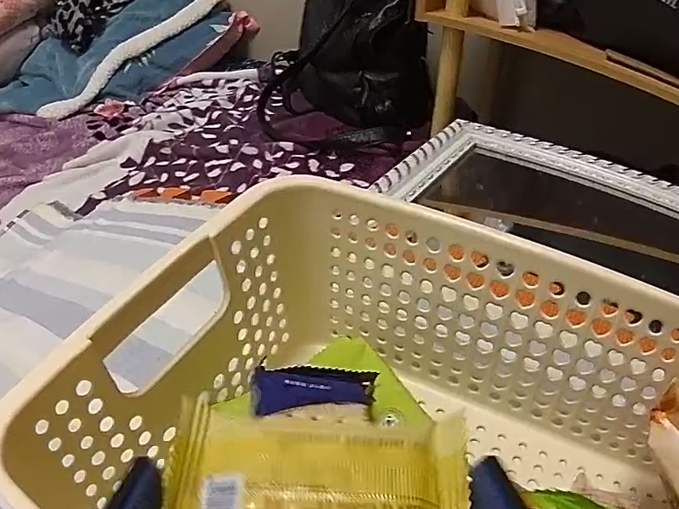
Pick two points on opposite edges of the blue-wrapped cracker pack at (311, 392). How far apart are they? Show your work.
Physical span ≈ 5.1 cm
Edge pixels: (252, 390), (372, 395)
Span in pixels = sqrt((372 - 252)^2 + (395 - 390)^2) = 120 px
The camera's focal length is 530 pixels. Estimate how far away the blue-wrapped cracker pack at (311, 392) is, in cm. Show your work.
Distance = focal length * physical span / span in pixels = 530 * 5.1 / 120 = 22.5 cm
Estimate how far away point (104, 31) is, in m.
0.907
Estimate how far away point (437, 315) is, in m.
0.247
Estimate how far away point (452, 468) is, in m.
0.130
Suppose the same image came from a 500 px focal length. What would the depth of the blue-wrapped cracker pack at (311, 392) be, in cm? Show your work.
Distance = focal length * physical span / span in pixels = 500 * 5.1 / 120 = 21.2 cm
